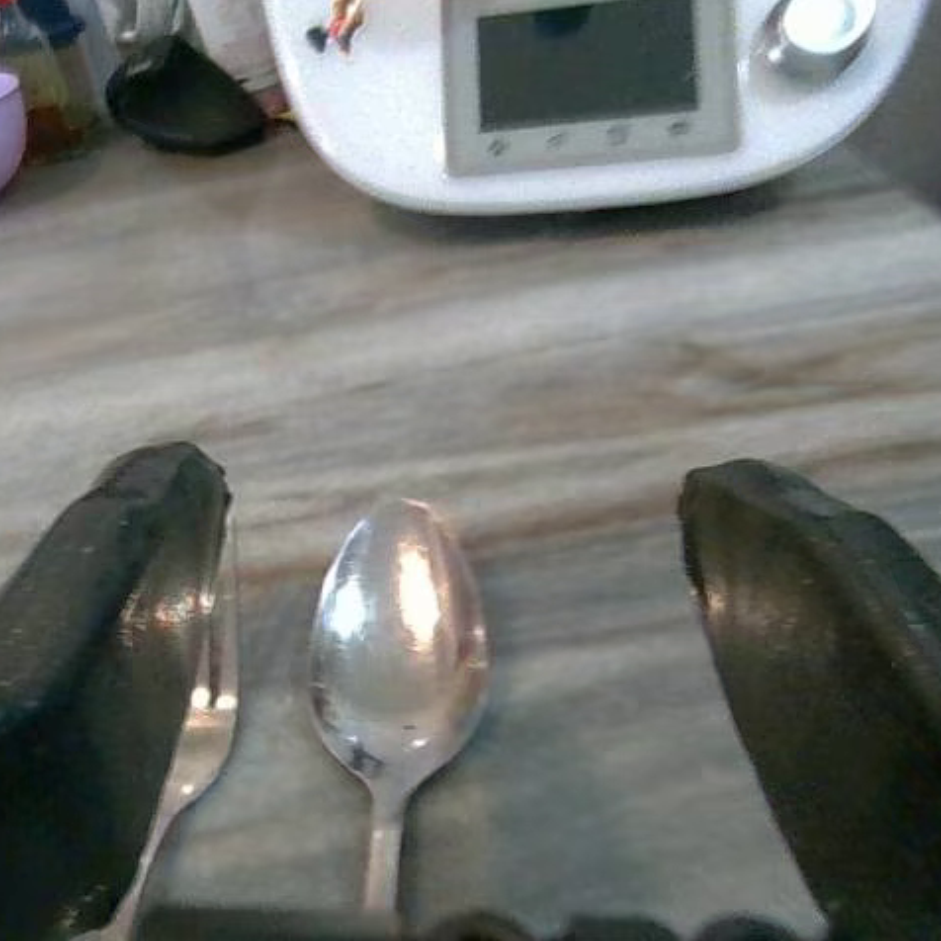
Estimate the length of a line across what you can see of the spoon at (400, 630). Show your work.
Physical size ≈ 7.6 cm
Edges: (400, 501), (400, 849)
Size in the image = 849 − 501 = 348 px
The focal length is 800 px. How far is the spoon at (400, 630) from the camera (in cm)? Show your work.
Distance = focal length × physical size / size in the image = 800 × 7.6 / 348 = 17.5 cm
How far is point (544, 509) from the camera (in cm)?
21.8
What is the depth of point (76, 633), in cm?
6.1
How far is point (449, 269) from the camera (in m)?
0.343
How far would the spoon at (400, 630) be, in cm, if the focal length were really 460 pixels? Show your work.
Distance = focal length × physical size / size in the image = 460 × 7.6 / 348 = 10.0 cm
